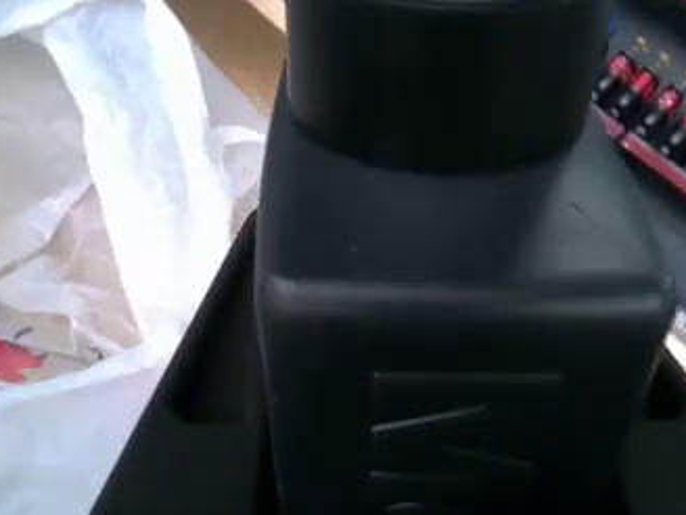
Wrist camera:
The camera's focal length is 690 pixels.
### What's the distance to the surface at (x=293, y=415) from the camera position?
Its depth is about 65 millimeters.

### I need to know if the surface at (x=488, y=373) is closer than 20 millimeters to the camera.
No

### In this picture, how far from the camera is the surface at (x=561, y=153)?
70 millimeters, roughly.

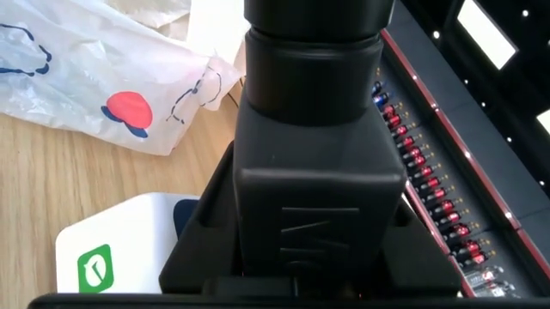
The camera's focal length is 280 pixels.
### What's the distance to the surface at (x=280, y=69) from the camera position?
Its depth is about 62 millimeters.

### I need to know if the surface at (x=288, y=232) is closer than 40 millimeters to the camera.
No

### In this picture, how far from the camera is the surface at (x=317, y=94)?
64 millimeters, roughly.

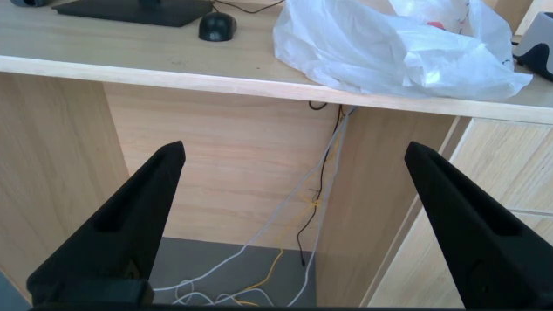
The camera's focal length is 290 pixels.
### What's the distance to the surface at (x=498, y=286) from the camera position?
Its depth is about 74 millimeters.

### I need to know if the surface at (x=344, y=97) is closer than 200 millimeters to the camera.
No

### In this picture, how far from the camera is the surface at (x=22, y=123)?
641 millimeters, roughly.

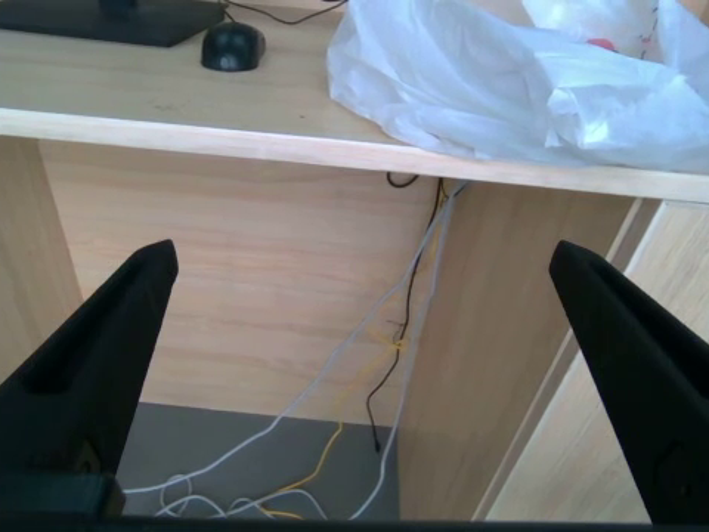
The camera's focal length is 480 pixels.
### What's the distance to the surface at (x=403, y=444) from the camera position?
Its depth is about 1136 millimeters.

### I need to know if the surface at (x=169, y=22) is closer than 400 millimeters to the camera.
No

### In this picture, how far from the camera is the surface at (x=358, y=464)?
1163 millimeters, roughly.

